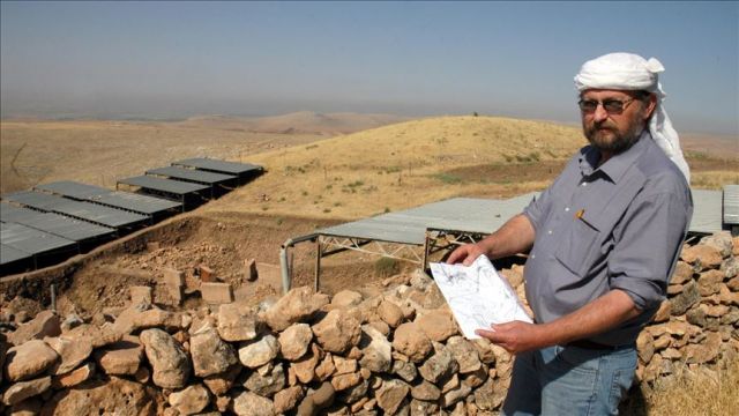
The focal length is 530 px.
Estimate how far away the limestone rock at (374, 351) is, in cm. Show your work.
Endpoints: (372, 326), (372, 371)
True span ≈ 37.3 cm
Apparent span = 371 - 326 = 45 px
Distance from the camera = focal length × true span / apparent span = 530 × 37.3 / 45 = 439.3 cm
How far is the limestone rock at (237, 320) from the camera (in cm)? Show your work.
Endpoints: (216, 322), (258, 322)
True span ≈ 31.1 cm
Apparent span = 258 - 216 = 42 px
Distance from the camera = focal length × true span / apparent span = 530 × 31.1 / 42 = 392.5 cm
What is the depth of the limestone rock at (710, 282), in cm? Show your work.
Endpoints: (696, 281), (723, 281)
True span ≈ 28.5 cm
Apparent span = 723 - 696 = 27 px
Distance from the camera = focal length × true span / apparent span = 530 × 28.5 / 27 = 559.4 cm
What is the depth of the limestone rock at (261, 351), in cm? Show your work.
Endpoints: (239, 361), (278, 343)
True span ≈ 32.2 cm
Apparent span = √((278 - 239)² + (361 - 343)²) = 43 px
Distance from the camera = focal length × true span / apparent span = 530 × 32.2 / 43 = 396.9 cm
